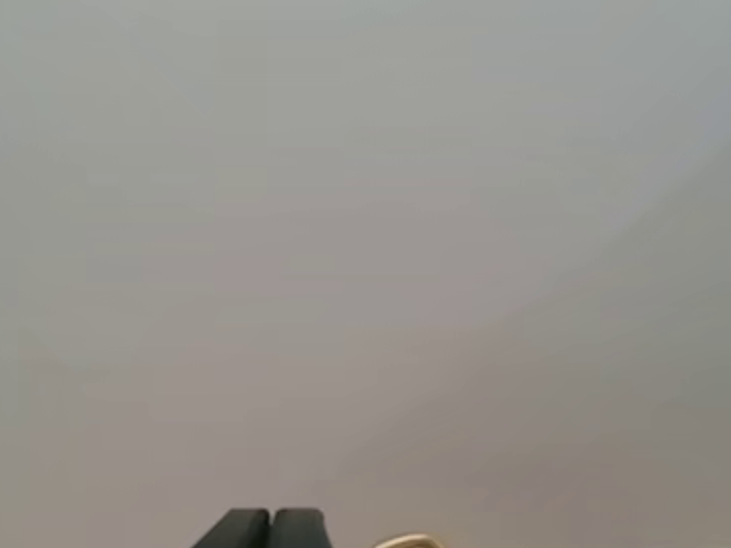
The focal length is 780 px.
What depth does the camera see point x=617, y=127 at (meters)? 0.442
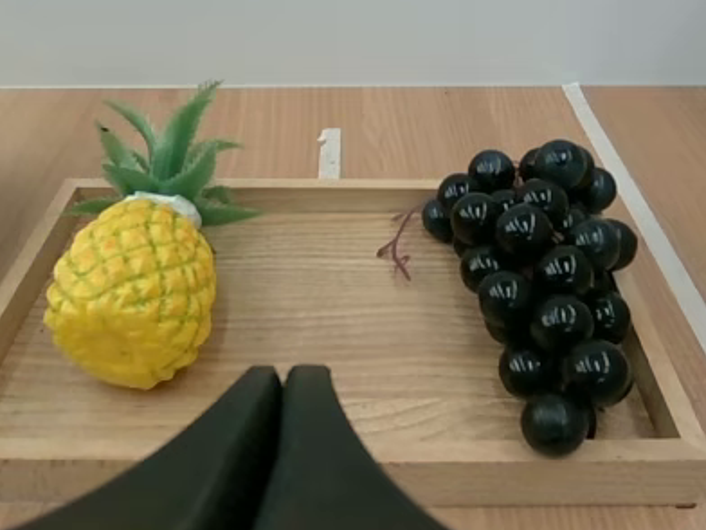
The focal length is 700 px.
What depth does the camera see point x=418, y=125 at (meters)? 0.433
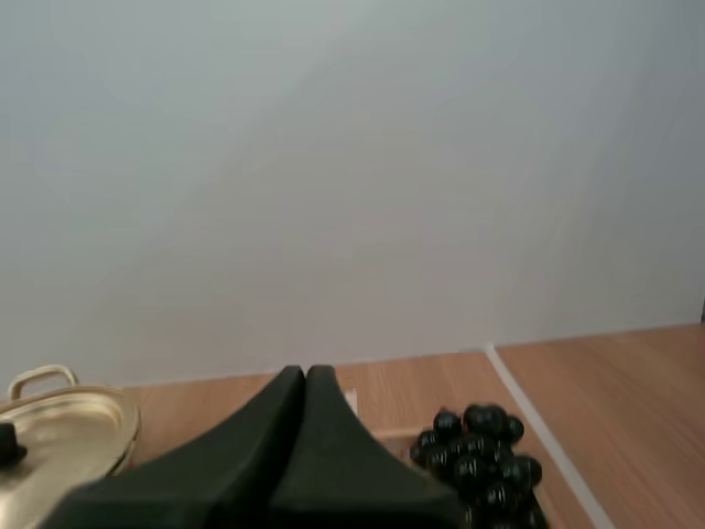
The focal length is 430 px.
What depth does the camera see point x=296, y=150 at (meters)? 0.420
